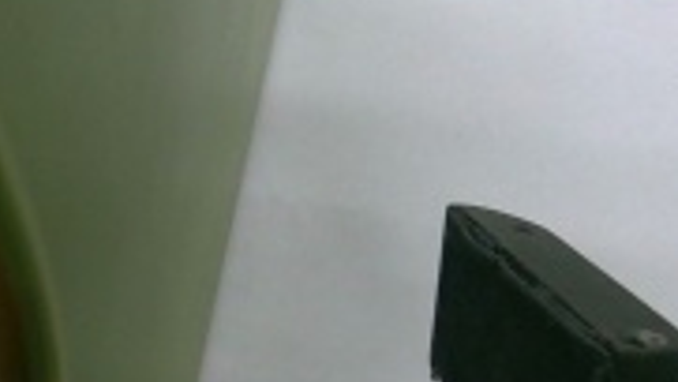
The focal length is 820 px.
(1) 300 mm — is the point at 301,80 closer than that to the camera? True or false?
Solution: True
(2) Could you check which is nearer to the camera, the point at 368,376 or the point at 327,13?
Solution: The point at 368,376
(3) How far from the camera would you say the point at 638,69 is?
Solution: 178 mm
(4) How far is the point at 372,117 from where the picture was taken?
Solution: 168 mm
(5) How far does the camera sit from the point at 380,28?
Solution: 182 mm
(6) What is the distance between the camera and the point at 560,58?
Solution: 179 mm
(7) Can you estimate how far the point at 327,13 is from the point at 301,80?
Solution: 20 mm
